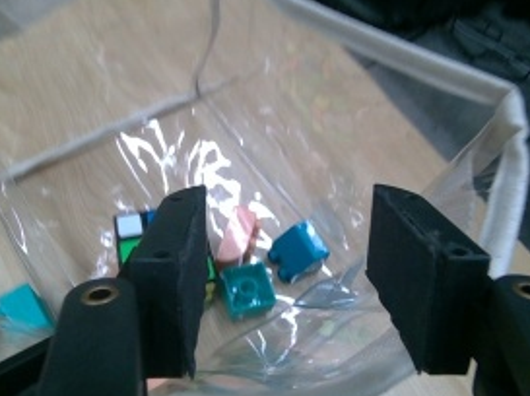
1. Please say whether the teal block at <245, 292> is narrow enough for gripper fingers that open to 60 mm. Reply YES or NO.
YES
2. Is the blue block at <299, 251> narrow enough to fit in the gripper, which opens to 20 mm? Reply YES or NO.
NO
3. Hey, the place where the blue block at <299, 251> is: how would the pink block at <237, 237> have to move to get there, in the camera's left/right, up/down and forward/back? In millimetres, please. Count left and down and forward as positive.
(-45, 11, 6)
